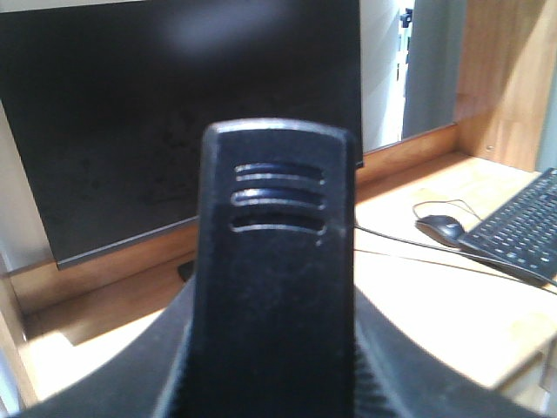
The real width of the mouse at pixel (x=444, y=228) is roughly 2.2 inches.
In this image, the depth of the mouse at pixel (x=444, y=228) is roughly 32.4 inches.
